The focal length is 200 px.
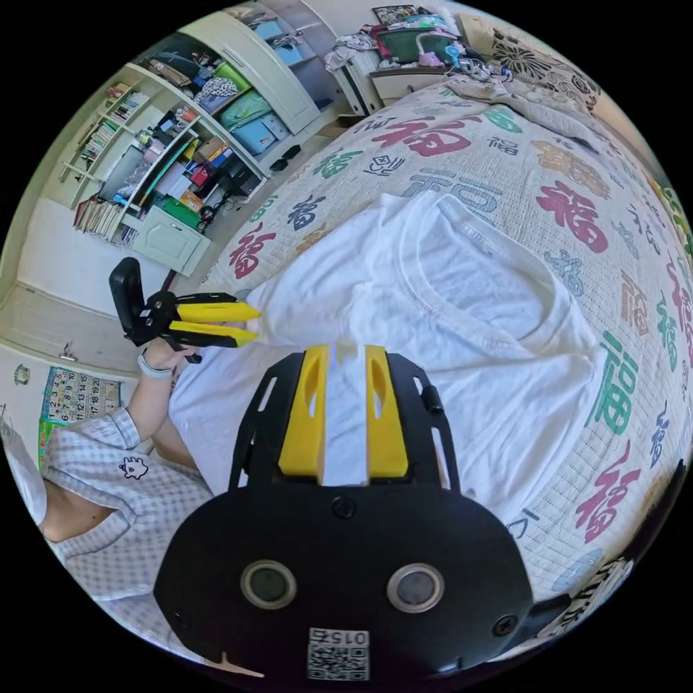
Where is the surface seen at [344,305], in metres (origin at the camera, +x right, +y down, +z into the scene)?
(-0.003, -0.049, 0.217)

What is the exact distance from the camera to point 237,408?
0.278 metres

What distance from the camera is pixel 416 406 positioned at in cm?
7.8

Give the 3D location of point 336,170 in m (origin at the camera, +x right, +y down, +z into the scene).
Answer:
(-0.023, -0.359, 0.308)

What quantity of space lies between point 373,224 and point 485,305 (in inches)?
6.56

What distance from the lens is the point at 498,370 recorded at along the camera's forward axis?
150 mm

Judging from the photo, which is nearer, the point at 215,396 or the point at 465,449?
the point at 465,449

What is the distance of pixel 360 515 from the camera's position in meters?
0.042

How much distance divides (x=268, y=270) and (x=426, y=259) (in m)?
0.250

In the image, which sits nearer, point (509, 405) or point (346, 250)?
point (509, 405)

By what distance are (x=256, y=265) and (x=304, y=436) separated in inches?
13.90

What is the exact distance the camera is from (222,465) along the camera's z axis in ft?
0.900

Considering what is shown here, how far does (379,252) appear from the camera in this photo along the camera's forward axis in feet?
0.718

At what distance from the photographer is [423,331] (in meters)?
0.186

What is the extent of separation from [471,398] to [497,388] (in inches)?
1.01

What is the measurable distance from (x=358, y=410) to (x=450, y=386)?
9.3cm

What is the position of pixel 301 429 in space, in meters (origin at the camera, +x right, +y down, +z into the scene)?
(-0.017, 0.029, 0.070)

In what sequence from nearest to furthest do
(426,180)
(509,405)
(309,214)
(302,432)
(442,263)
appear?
(302,432) < (509,405) < (442,263) < (426,180) < (309,214)

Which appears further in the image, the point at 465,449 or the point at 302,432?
the point at 465,449

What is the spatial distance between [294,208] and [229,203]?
6.860 ft

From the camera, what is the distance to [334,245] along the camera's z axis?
0.798 feet

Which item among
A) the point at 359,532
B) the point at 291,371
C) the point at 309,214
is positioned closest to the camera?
the point at 359,532

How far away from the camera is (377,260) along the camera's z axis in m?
0.218
